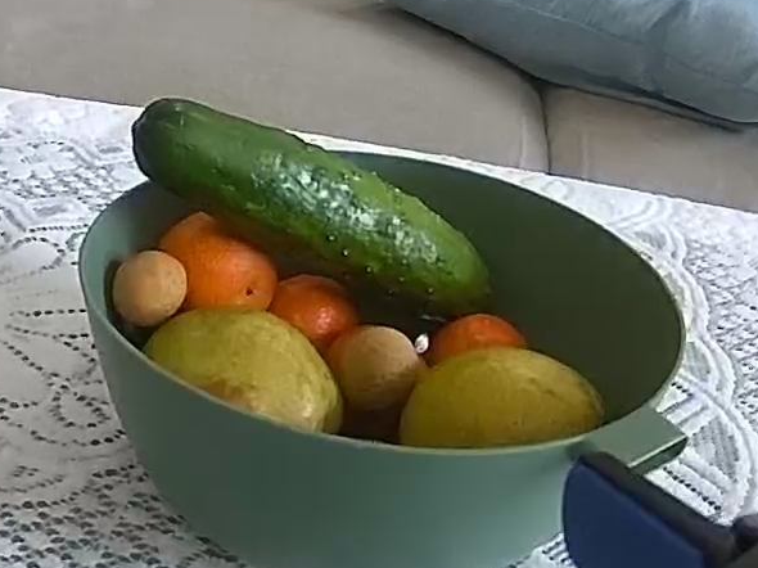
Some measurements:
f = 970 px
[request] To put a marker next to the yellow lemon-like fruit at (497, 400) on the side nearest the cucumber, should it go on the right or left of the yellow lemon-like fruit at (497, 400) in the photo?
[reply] left
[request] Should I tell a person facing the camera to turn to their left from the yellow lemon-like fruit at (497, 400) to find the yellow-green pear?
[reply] no
